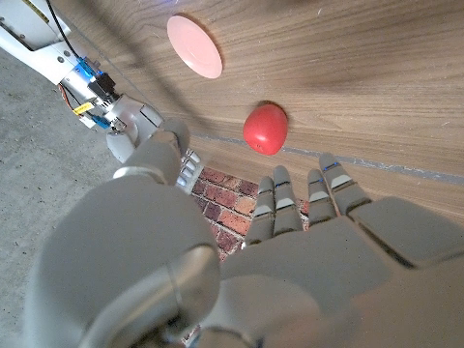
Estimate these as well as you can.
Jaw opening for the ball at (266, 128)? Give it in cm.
7.1 cm
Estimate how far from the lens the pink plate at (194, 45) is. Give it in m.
0.336 m
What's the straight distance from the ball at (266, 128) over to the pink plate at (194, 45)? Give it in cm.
16.2 cm
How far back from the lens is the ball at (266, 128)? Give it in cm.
34.2 cm
